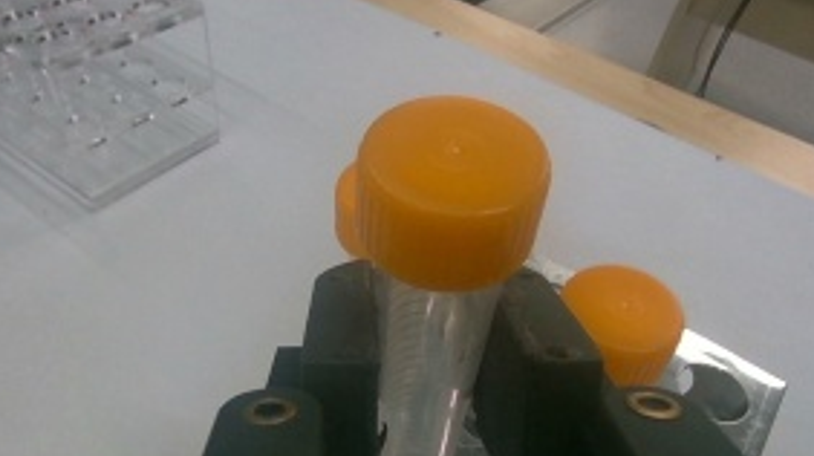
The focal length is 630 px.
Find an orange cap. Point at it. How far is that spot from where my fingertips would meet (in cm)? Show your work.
Where the fingertips would meet: pixel (429, 356), depth ~ 11.2 cm
Orange cap: pixel (624, 307), depth ~ 10.2 cm
Ahead = object depth - fingertip depth = 10.2 - 11.2 = -1.0 cm
Right of the fingertips ~ 3.1 cm
Down from the fingertips ~ -0.9 cm
Distance = sqrt(ahead**2 + right**2 + down**2) = sqrt((-1.0)**2 + 3.1**2 + (-0.9)**2) = 3.4 cm
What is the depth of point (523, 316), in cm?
8.1
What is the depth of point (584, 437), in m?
0.077
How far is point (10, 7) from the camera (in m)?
0.267
